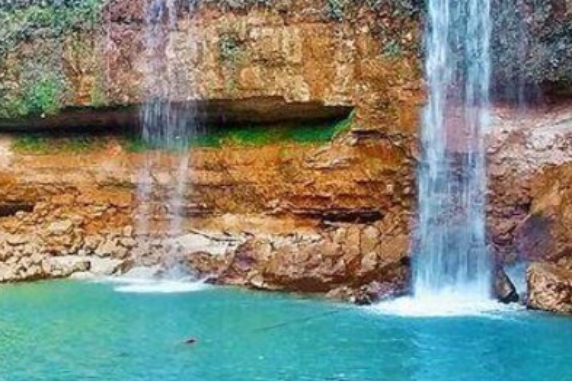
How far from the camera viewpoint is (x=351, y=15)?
14521mm

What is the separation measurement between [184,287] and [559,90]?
6.81m

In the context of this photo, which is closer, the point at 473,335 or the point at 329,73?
the point at 473,335

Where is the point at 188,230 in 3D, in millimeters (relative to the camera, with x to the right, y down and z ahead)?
(-1861, 754, 15267)

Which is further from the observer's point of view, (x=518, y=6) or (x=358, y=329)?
(x=518, y=6)

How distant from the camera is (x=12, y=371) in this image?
22.7 ft

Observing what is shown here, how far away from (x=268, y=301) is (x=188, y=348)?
11.4ft

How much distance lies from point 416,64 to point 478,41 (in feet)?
3.66

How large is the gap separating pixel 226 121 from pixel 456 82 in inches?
178

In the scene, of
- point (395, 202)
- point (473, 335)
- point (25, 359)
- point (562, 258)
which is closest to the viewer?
point (25, 359)

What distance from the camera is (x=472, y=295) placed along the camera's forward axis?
1198cm

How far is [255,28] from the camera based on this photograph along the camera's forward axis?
585 inches

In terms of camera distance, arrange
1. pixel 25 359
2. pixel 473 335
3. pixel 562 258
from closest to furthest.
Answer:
1. pixel 25 359
2. pixel 473 335
3. pixel 562 258

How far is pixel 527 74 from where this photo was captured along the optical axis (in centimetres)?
1321

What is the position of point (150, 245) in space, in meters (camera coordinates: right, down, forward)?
(-2.57, 1.03, 15.19)

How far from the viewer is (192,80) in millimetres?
15094

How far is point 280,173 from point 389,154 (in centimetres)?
205

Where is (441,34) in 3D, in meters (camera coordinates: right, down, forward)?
(2.64, -2.68, 13.91)

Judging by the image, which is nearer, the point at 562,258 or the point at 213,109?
the point at 562,258

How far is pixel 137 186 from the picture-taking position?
15729 mm

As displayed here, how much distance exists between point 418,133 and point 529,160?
1843 millimetres

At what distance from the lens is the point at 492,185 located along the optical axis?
13.4 meters

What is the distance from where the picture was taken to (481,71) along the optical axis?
13529mm
